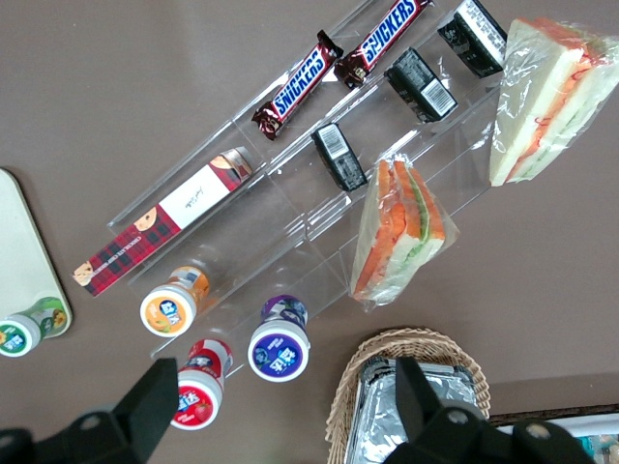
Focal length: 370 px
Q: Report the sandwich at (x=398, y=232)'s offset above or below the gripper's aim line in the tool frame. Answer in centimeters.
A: 4 centimeters up
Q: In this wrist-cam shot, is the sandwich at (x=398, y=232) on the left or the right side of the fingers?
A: right
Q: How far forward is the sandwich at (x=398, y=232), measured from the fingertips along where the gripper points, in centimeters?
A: 14 centimeters
